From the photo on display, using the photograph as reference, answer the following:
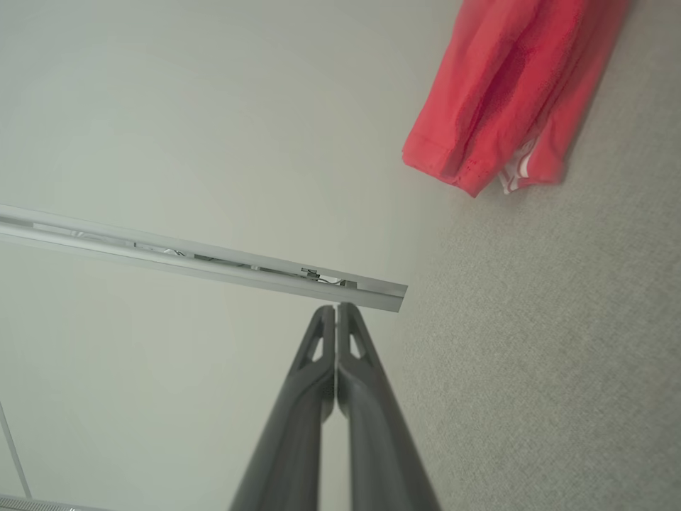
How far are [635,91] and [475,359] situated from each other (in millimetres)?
191

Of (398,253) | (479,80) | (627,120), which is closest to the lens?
(627,120)

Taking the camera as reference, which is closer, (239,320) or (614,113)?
(614,113)

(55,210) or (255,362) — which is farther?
(255,362)

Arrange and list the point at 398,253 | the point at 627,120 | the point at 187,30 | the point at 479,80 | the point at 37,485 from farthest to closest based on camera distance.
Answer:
1. the point at 37,485
2. the point at 398,253
3. the point at 187,30
4. the point at 479,80
5. the point at 627,120

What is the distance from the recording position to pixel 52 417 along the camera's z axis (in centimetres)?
72.6

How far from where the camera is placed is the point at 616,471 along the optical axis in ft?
0.484

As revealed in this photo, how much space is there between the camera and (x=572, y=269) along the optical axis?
0.634 ft

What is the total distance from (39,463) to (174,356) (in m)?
0.497

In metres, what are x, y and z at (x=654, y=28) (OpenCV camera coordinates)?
(0.159, -0.115, 0.171)

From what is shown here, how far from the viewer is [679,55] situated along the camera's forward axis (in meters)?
0.154

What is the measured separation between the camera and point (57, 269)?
0.594 m

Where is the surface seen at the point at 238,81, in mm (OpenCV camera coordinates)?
(-150, -255, 507)

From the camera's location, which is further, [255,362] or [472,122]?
[255,362]

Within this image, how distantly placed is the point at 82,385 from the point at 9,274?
0.263 m

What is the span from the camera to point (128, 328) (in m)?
0.650

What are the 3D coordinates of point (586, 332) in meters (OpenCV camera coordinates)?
(0.123, 0.039, 0.176)

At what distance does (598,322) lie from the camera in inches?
6.71

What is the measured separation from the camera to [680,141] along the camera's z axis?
0.485 feet

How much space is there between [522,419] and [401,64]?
18.92 inches

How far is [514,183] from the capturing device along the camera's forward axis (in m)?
0.253

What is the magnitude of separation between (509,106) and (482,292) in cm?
13.6

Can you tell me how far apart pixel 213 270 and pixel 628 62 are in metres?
0.578
